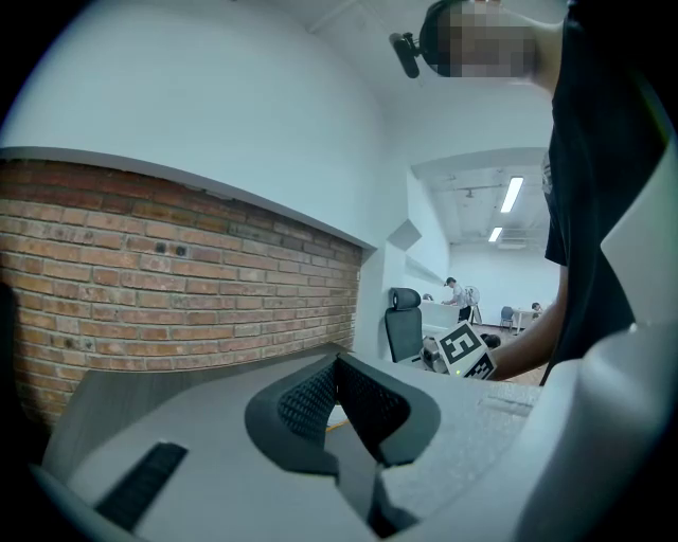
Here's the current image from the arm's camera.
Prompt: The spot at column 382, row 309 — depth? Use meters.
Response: 1.067 meters.

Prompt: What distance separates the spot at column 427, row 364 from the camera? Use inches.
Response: 8.8 inches.

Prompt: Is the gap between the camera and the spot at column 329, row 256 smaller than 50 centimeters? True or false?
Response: False.

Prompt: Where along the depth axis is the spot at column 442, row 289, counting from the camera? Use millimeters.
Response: 3930 millimeters.

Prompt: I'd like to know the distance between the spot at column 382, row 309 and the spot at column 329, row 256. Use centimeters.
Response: 51.7 centimeters.

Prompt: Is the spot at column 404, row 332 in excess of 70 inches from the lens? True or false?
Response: False.

